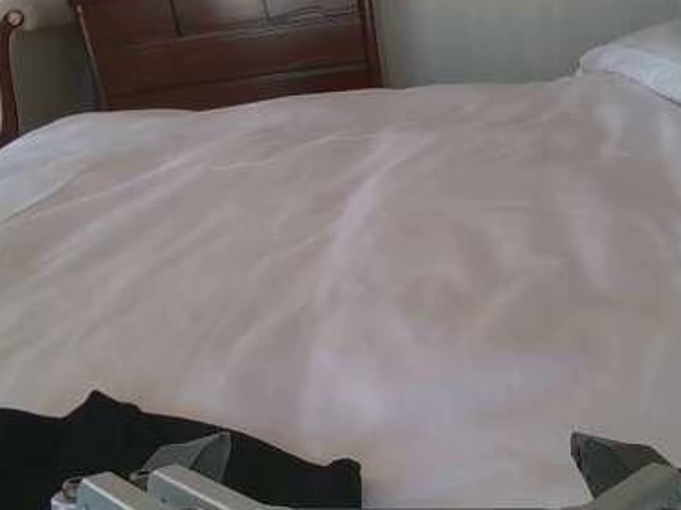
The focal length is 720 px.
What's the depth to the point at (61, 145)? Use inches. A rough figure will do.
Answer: About 46 in.
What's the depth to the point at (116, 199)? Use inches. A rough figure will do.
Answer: About 33 in.
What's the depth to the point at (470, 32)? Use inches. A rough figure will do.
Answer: About 125 in.
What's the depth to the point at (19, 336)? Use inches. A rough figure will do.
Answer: About 21 in.
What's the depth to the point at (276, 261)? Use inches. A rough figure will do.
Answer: About 23 in.
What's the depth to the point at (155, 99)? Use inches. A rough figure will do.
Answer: About 115 in.
